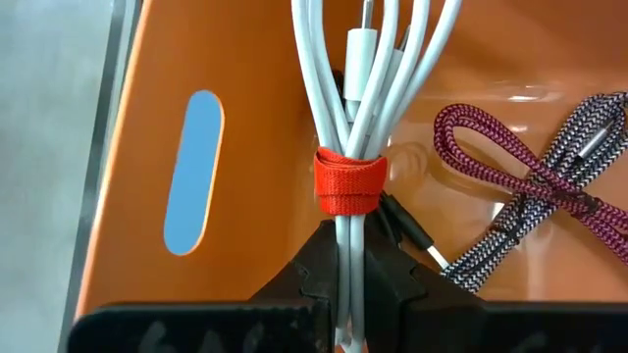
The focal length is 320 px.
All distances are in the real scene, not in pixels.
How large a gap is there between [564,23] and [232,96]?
144mm

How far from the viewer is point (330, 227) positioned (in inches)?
3.83

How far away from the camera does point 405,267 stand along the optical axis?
0.234 ft

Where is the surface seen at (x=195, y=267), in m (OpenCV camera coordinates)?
(-0.045, 0.033, 0.119)

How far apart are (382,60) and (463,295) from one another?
0.059 metres

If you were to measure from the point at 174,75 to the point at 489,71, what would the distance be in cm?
15.6

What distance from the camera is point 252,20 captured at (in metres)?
0.129

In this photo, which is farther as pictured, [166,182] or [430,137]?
[430,137]

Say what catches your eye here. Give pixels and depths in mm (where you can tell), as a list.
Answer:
- orange bin (245,117): 139 mm
- red cable (531,186)
- white cable (350,98)

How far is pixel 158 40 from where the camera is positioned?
9.6 centimetres

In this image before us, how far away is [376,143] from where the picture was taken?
0.291 ft

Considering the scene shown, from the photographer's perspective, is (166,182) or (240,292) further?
(240,292)

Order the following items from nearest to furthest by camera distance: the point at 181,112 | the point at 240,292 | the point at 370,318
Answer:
the point at 370,318 → the point at 181,112 → the point at 240,292

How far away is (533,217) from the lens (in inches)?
5.88

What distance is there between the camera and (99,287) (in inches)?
3.42

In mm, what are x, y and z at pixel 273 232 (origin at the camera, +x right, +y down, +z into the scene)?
(-23, 28, 169)

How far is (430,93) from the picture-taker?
0.184 metres
